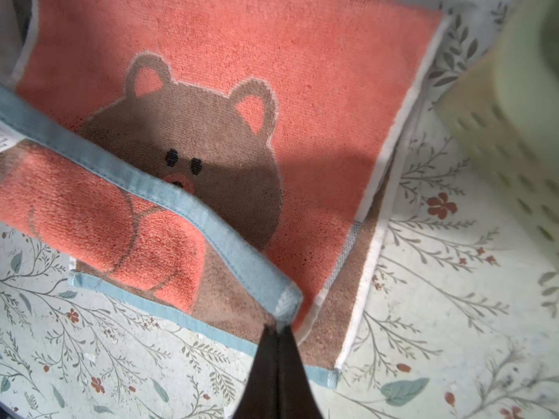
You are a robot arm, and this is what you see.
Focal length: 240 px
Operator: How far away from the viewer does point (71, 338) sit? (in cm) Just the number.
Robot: 25.1
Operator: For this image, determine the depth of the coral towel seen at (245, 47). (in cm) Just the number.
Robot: 14.2
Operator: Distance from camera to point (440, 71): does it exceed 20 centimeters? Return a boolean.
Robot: false
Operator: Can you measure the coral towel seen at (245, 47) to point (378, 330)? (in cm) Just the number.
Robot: 19.0
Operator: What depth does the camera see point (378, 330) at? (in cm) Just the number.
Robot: 15.8
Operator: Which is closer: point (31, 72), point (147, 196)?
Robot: point (147, 196)
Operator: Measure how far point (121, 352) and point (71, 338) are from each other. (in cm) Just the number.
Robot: 6.8
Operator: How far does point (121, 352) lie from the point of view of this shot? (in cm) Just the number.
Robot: 23.3
